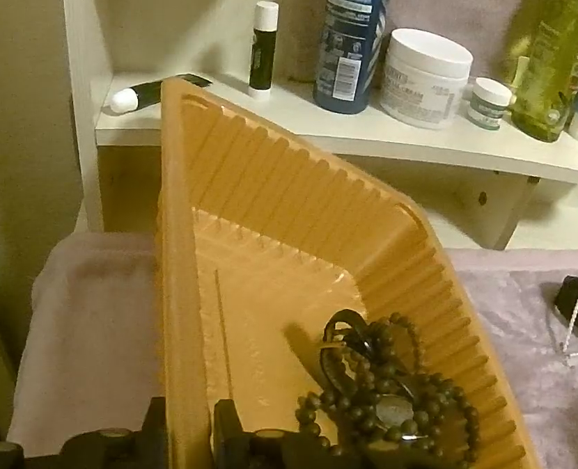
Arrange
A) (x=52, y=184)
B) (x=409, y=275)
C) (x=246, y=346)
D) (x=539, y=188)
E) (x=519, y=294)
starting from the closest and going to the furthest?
(x=246, y=346) < (x=409, y=275) < (x=519, y=294) < (x=52, y=184) < (x=539, y=188)

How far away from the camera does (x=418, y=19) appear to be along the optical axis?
14.71 inches

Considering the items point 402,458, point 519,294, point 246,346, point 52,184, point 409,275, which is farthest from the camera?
point 52,184

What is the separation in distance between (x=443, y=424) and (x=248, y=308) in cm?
12.5

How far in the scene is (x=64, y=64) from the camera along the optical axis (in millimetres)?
373

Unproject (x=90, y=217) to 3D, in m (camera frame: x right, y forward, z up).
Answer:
(-0.141, 0.352, 0.014)

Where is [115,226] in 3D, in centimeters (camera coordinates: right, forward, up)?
(-12.8, 36.8, 0.7)

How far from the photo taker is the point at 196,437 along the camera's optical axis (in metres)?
0.12

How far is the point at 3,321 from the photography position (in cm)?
54.3

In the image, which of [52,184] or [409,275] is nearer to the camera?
[409,275]

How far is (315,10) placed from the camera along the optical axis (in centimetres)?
35.6

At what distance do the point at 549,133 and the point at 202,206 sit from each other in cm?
30.2

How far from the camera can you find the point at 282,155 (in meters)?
0.31

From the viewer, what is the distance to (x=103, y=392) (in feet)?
0.90

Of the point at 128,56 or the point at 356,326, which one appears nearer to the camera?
the point at 356,326

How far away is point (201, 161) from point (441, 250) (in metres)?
0.17

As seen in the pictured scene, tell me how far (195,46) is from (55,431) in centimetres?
29.3

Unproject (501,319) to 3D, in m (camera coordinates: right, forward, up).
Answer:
(0.167, 0.375, -0.061)

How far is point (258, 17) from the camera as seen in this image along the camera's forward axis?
332 mm

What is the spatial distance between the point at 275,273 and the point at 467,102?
0.22 metres

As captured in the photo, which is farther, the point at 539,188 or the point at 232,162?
the point at 539,188

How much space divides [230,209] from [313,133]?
0.08 m

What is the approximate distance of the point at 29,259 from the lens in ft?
1.63
